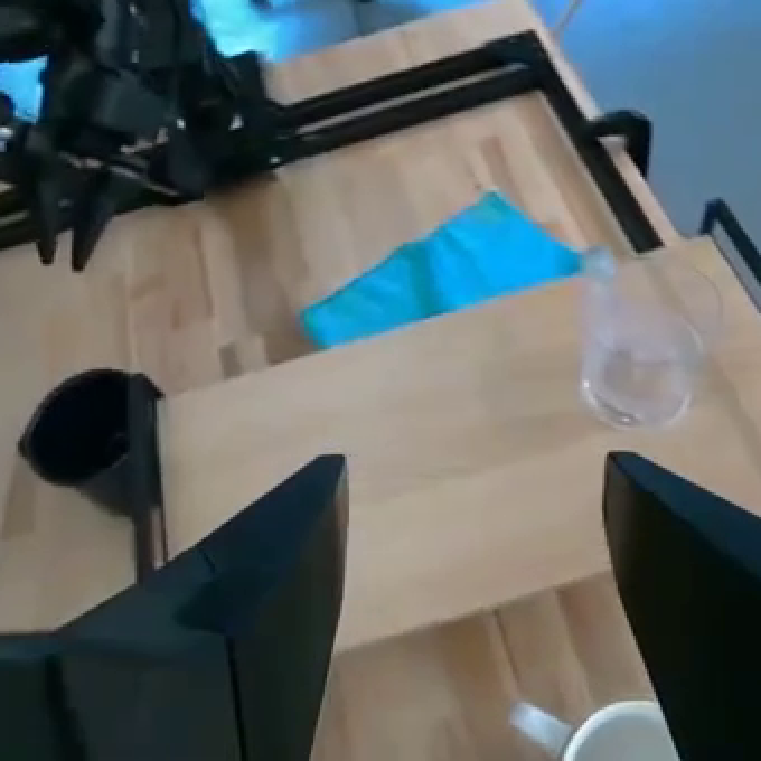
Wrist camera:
> Turning the photo upside down by flipping it top to bottom, on which side would the cup appear, right or left?
right
> Between saying the cup is on the photo's right and saying it is on the photo's left, which is the mistake, the second or the first?
the second
